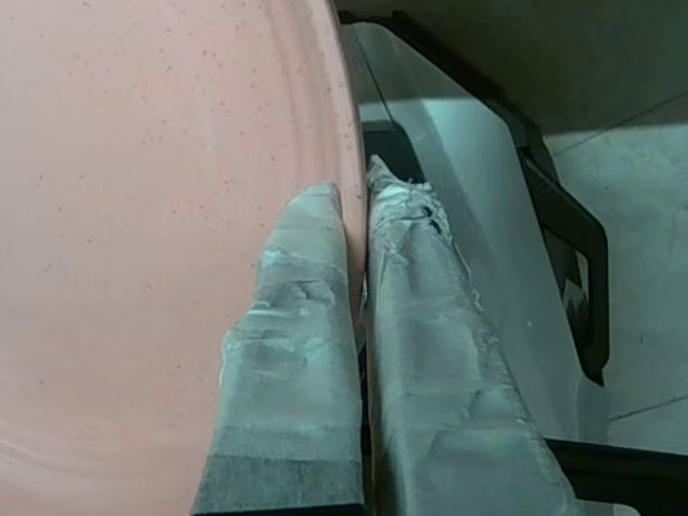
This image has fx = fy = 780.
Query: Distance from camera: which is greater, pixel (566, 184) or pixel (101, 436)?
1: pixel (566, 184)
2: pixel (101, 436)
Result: 1
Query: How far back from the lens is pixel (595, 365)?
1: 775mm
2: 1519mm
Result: 1
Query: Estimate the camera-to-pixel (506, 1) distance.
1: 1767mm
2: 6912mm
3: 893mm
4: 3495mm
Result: 3
